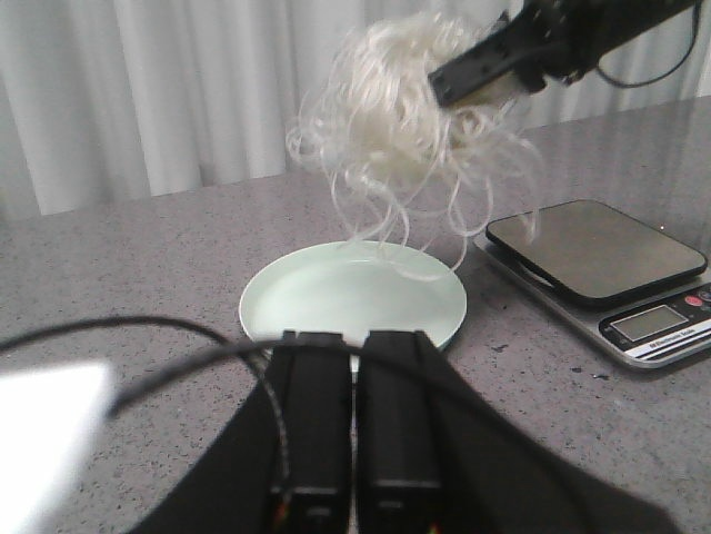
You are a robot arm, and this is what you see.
1. What's the z-distance of the surface at 342,112 from the camera?
about 12.8 in
2. What's the distance from my viewpoint to the surface at 644,106?
about 38.6 in
3. Give an estimate of the distance between the surface at 54,72 and the surface at 342,112.
about 18.0 in
4. Compare the depth of the surface at 417,343 and the surface at 54,72. Which is farther?
the surface at 54,72
5. Along the viewing direction, how far away is the surface at 230,442?
about 3.0 in
6. Length of the straight line joining the surface at 644,106 and the surface at 417,343?
about 40.8 in
7. the camera and the surface at 482,96 more than 7 in apart? Write 1 for yes and 0 for no.
1
8. From the camera, how far is the surface at 598,25?
about 11.2 in
